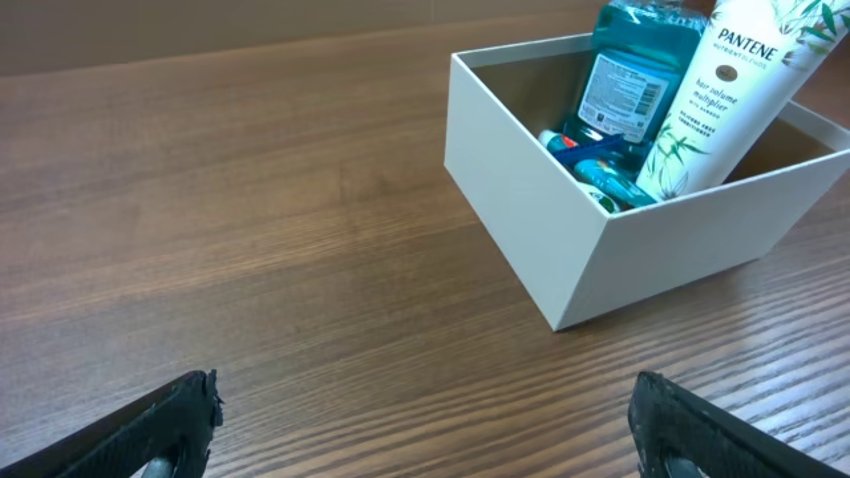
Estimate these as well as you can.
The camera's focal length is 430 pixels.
- depth at the tube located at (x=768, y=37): 22 cm.
- the tube L/R of the gripper: Right.
